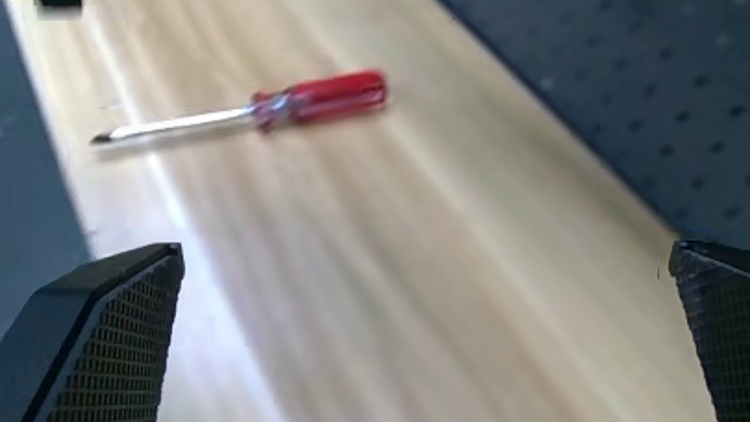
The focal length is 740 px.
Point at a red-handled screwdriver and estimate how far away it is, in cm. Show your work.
Position in the image: (349, 95)
Opposite edges: (93, 142), (386, 88)
Apparent size = sqrt((386 - 93)^2 + (142 - 88)^2) = 298 px
Physical size: about 18.3 cm
Distance from the camera = focal length * physical size / apparent size = 740 * 18.3 / 298 = 45.4 cm
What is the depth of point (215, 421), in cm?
32.4
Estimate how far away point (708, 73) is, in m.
0.364
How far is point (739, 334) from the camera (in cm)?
8.8
